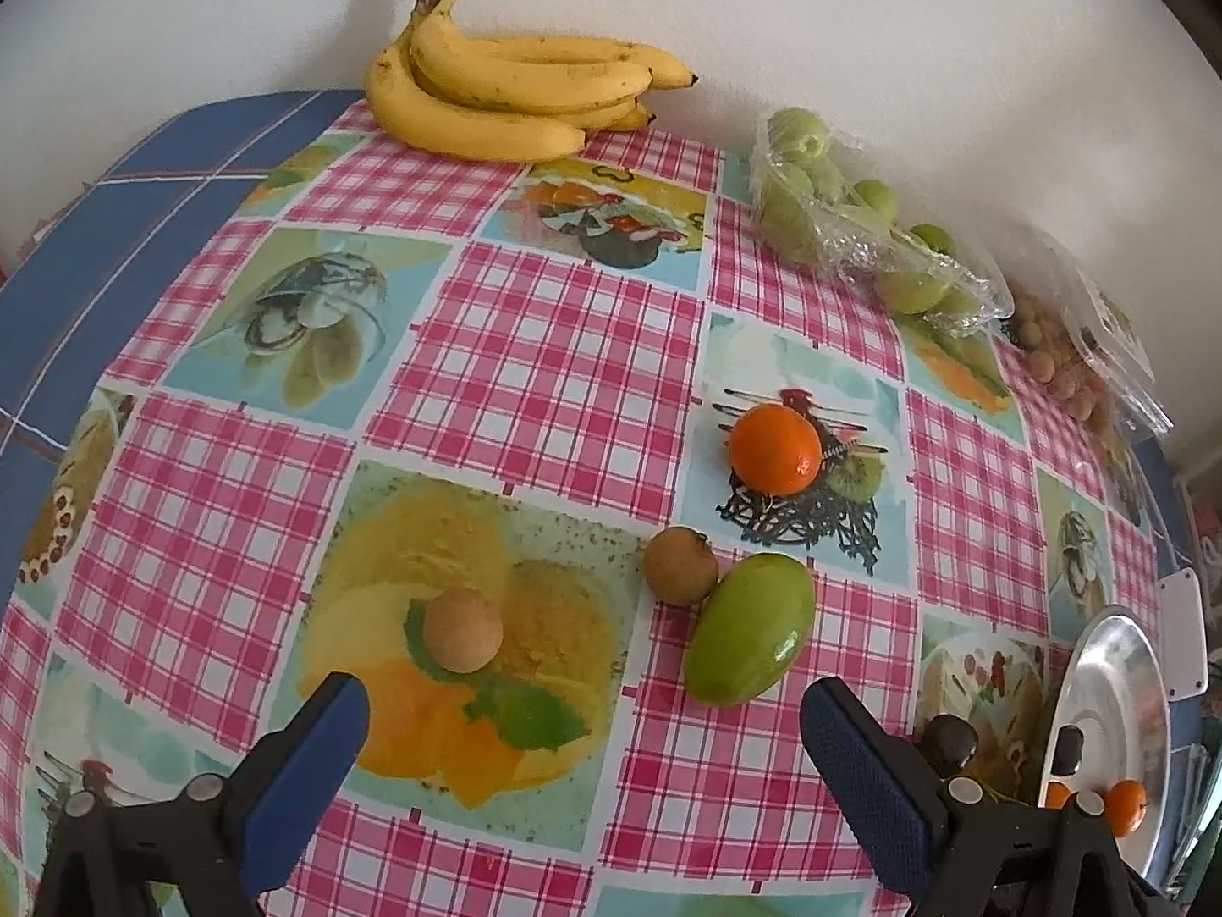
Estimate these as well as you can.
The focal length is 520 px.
Query: In a left-right mirrored copy of the photo, which side of the brown fruit at column 679, row 564 is the tan round fruit at column 464, row 632 on, right or left?
(A) left
(B) right
Result: (B)
Query: Starting at the tan round fruit at column 464, row 632 in the picture, which horizontal direction leads away from the brown fruit at column 679, row 564, right or left?
(A) left
(B) right
Result: (A)
